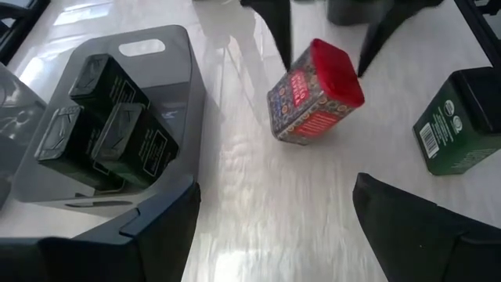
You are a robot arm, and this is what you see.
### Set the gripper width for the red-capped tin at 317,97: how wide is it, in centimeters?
6.8 centimeters

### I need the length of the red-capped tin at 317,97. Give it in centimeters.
9.6 centimeters

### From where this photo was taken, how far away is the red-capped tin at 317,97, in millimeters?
201 millimeters

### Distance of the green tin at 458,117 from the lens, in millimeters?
194 millimeters

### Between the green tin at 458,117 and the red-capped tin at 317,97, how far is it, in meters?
0.109 meters

